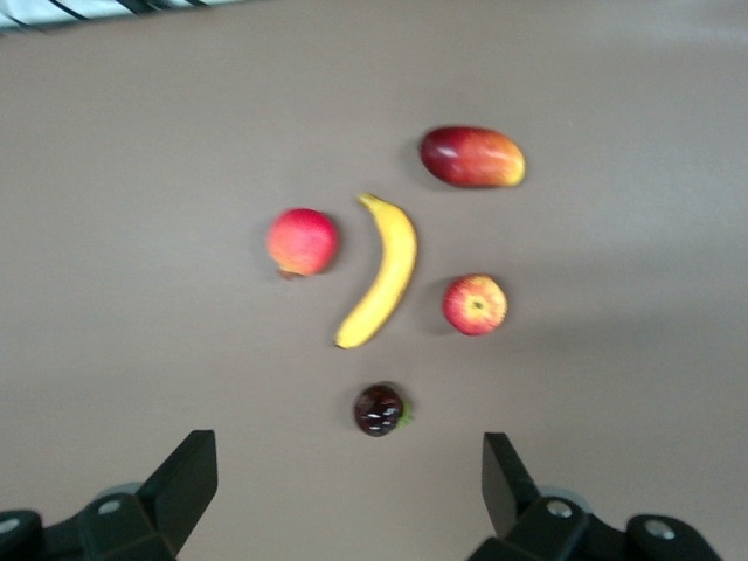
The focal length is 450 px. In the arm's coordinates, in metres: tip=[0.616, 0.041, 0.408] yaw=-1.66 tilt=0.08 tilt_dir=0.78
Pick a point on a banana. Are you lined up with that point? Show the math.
Banana: pixel (378, 304)
Spot straight below the gripper: (391, 323)
Error right in the picture: about -0.014 m
Error up in the picture: about 0.028 m
Picture right, in the arm's axes = (cos(yaw), sin(yaw)) = (cos(-1.66), sin(-1.66)) = (-0.089, -0.996)
Picture up, in the arm's axes = (-sin(yaw), cos(yaw)) = (0.996, -0.089)
Move = error right * picture right + error up * picture up = -0.014 * (-0.089, -0.996) + 0.028 * (0.996, -0.089) = (0.029, 0.011) m
New position = tip + move = (0.616, 0.041) + (0.029, 0.011) = (0.645, 0.052) m
Length of the move = sqrt(0.029^2 + 0.011^2) = 0.031 m
Lined up (within 0.02 m)? 0.031 >= 0.02, so no
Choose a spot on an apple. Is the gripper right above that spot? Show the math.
Apple: pixel (473, 306)
Spot straight below the gripper: (391, 323)
Error right in the picture: about 0.094 m
Error up in the picture: about 0.026 m
Picture right, in the arm's axes = (cos(yaw), sin(yaw)) = (cos(-1.66), sin(-1.66)) = (-0.089, -0.996)
Picture up, in the arm's axes = (-sin(yaw), cos(yaw)) = (0.996, -0.089)
Move = error right * picture right + error up * picture up = 0.094 * (-0.089, -0.996) + 0.026 * (0.996, -0.089) = (0.018, -0.096) m
New position = tip + move = (0.616, 0.041) + (0.018, -0.096) = (0.634, -0.055) m
Length of the move = sqrt(0.018^2 + (-0.096)^2) = 0.098 m
Lined up (within 0.02 m)? 0.098 >= 0.02, so no
